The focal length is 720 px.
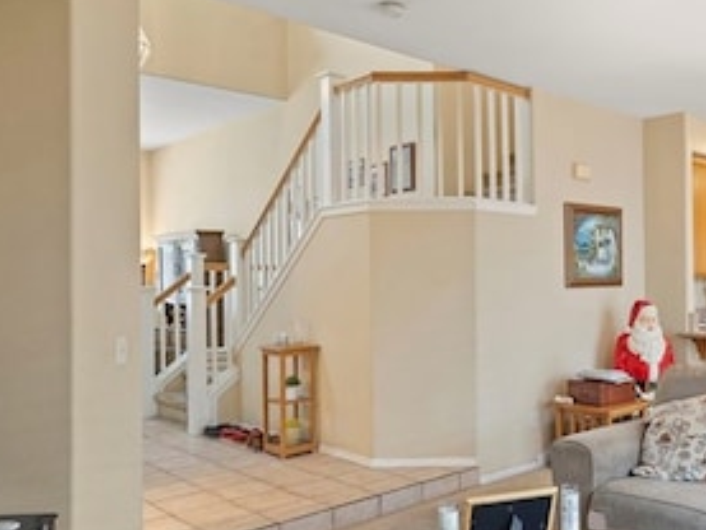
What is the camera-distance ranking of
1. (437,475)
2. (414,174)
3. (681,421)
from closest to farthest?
(681,421)
(437,475)
(414,174)

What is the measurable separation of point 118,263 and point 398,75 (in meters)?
2.31

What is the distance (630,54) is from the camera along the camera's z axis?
393 centimetres

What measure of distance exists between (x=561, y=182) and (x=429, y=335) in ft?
4.86

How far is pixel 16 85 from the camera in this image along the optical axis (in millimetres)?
2890

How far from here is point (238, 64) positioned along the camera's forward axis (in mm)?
6890

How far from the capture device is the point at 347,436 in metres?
4.86

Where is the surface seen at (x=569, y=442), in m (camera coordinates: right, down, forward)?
(0.92, 0.75, 2.93)

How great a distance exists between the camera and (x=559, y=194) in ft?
16.3

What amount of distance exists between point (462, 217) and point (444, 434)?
138cm

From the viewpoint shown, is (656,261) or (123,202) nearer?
(123,202)

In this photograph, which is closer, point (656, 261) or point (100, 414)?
point (100, 414)

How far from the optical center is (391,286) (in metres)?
4.63

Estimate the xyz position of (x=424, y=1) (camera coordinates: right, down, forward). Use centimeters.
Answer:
(35, -122, 338)

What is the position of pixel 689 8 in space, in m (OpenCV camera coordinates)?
(1.60, -1.22, 3.22)

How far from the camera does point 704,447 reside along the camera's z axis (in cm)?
269

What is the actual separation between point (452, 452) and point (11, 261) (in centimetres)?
273

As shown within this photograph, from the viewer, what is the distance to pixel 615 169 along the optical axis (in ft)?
17.4

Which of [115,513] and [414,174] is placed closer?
[115,513]

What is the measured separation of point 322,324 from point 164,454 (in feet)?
4.58

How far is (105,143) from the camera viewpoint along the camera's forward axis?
3007mm

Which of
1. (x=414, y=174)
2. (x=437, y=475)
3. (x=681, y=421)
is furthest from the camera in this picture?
(x=414, y=174)

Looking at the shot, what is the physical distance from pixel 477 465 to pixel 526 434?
49 centimetres
